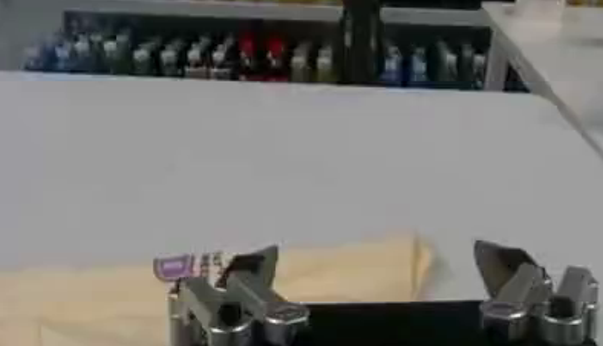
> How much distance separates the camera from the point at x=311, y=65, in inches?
56.4
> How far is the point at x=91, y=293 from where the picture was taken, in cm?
32.9
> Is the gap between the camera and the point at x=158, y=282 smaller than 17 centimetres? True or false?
false
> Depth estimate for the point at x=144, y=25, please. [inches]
63.6
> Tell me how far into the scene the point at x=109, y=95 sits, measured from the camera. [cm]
60.1
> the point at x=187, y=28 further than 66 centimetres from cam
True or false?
true
